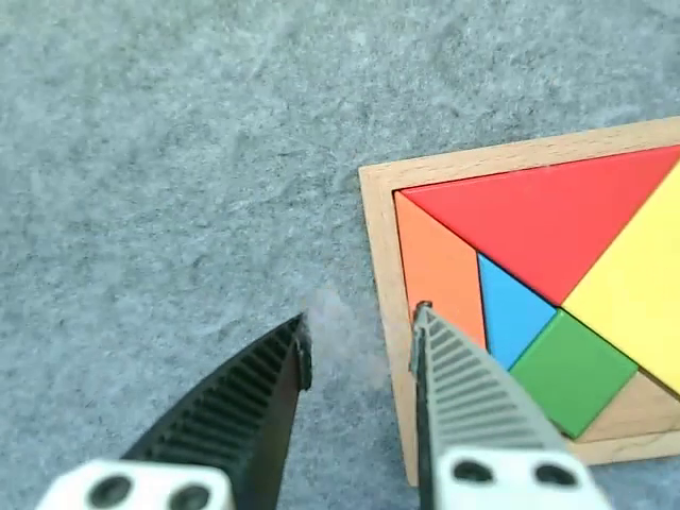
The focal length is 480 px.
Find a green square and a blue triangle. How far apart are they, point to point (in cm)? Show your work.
Green square: at (570, 371), depth: about 17.0 cm
Blue triangle: at (515, 312), depth: about 16.7 cm
Difference in the image plane: about 2.9 cm
Depth difference = 17.0 - 16.7 = 0.3 cm
Distance = sqrt(difference in the image plane^2 + depth difference^2) = sqrt(2.9^2 + 0.3^2) = 2.9 cm
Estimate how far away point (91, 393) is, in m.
0.184
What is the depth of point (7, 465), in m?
0.189
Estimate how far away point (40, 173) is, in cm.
17.3
